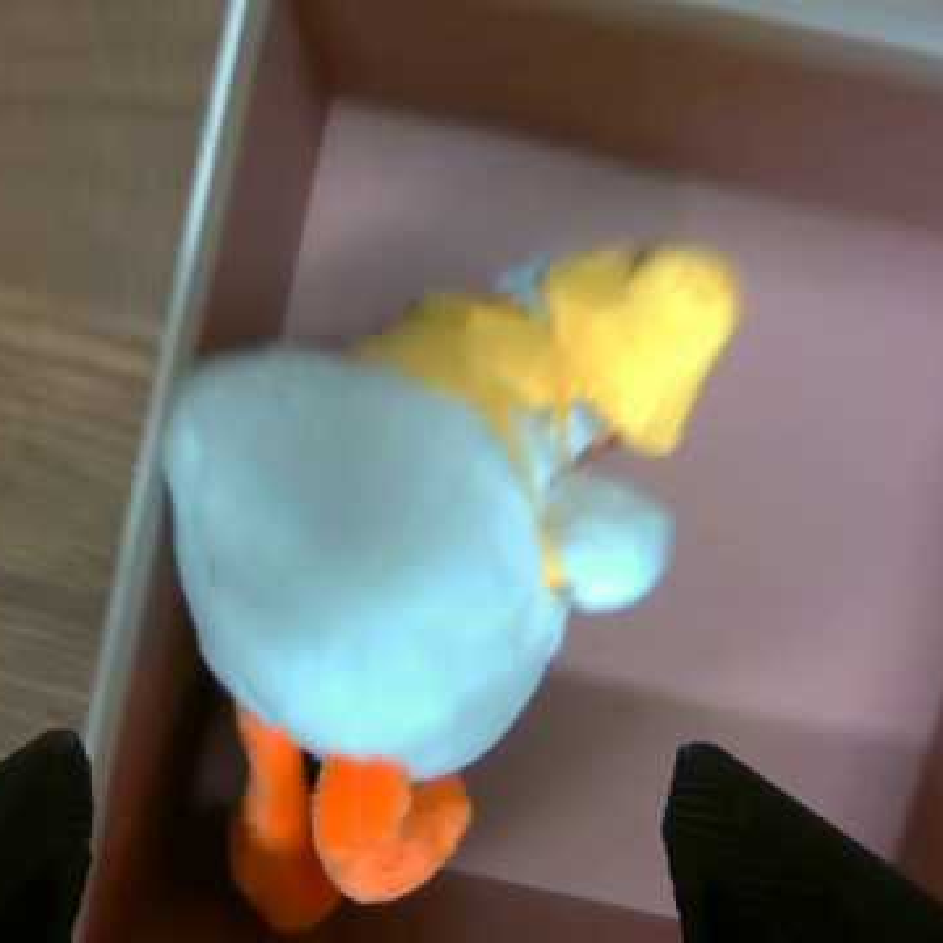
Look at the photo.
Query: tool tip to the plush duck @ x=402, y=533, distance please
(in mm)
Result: 44 mm
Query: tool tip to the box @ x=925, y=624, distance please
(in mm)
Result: 184 mm
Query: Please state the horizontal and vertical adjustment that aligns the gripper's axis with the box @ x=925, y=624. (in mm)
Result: right by 139 mm; down by 57 mm
